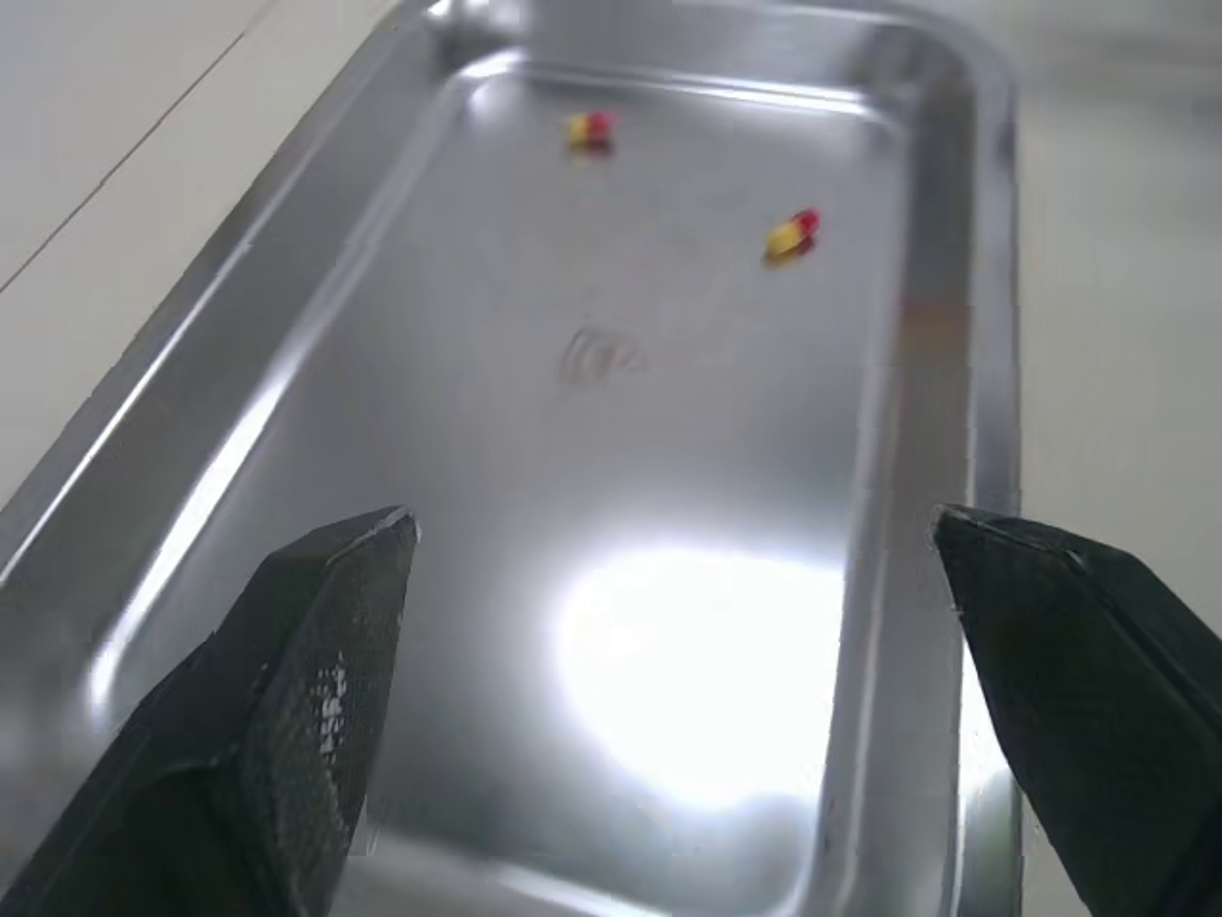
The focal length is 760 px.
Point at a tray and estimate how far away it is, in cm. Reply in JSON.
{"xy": [673, 449], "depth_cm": 19.6}
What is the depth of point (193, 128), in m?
0.280
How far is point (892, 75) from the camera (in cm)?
25.3
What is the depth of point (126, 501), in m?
0.181
